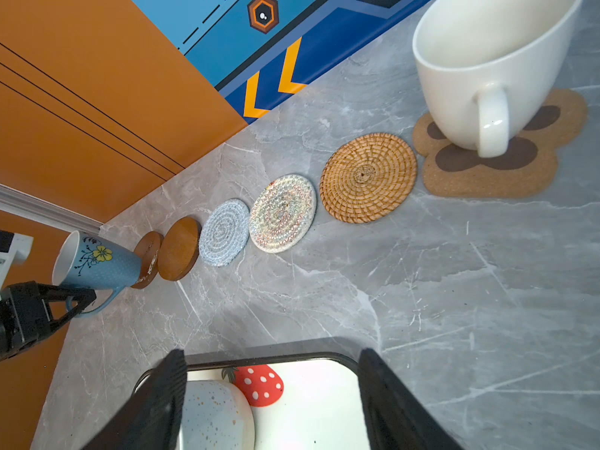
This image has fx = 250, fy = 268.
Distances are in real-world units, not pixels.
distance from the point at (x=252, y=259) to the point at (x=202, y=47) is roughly 318mm
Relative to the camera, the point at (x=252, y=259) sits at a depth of 341mm.
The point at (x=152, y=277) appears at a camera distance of 448mm.
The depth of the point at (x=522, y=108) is 182mm.
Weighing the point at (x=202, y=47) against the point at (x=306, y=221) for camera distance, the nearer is the point at (x=306, y=221).
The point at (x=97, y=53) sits 357mm from the camera.
